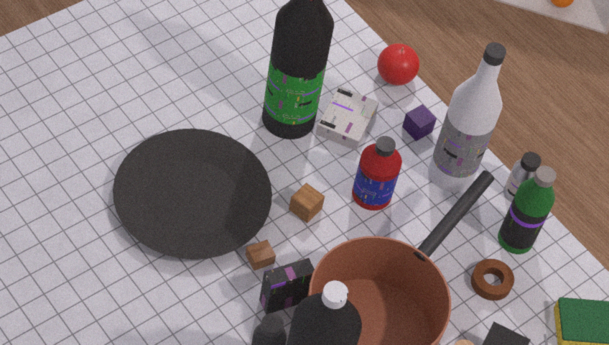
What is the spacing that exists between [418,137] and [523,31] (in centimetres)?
113.0

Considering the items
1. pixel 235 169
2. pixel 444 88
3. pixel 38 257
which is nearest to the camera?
pixel 38 257

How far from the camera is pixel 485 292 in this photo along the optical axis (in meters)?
1.848

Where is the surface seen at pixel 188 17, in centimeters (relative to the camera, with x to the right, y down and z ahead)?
(-20.0, -26.7, 212.4)

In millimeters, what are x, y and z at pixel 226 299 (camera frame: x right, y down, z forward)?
(-115, 186, 1810)

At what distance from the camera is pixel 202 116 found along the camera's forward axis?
78.82 inches

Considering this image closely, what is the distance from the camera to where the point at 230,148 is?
1.953 m

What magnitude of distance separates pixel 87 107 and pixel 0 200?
0.722 ft

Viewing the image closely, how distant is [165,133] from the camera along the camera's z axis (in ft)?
6.398

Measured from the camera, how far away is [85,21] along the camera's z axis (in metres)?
2.092

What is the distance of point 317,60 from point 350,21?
336 mm

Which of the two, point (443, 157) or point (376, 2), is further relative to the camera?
point (376, 2)

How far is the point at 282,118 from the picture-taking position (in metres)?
1.954

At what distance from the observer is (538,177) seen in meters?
1.787

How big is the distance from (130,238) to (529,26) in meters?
1.534

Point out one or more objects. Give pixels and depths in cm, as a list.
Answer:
- box (286,285): 175.2 cm

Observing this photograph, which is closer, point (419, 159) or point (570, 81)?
point (419, 159)

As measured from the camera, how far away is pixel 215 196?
1.909 m
